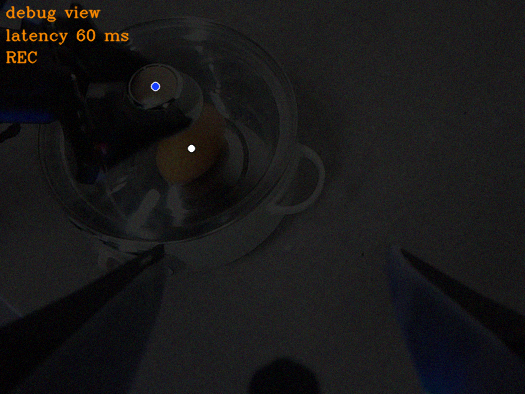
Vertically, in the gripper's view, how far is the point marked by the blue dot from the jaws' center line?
Up by 20 mm.
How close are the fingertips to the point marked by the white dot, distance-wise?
Approximately 291 mm.
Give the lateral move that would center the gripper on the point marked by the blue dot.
Left by 98 mm.
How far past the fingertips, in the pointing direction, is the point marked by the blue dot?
Approximately 219 mm.
